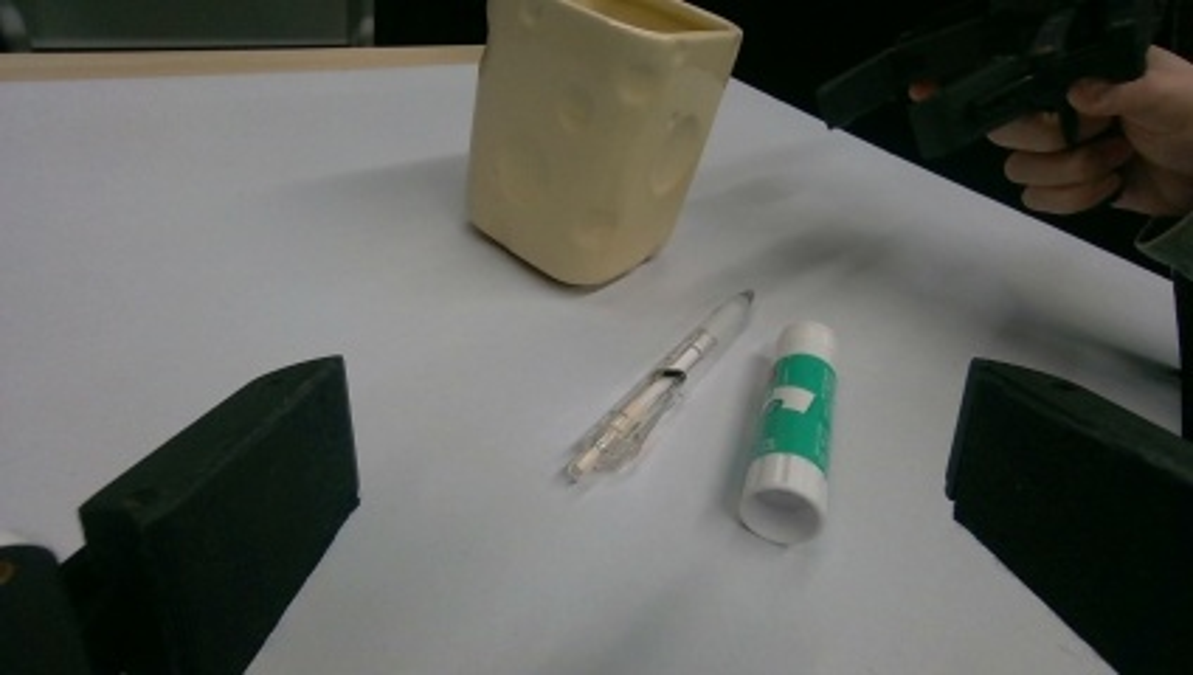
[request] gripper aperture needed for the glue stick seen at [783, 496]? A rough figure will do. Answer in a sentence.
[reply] A grasp on the glue stick seen at [783, 496] requires a jaw opening of about 2 cm.
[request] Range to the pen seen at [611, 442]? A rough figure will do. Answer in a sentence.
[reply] The range from the camera to the pen seen at [611, 442] is 20 cm.
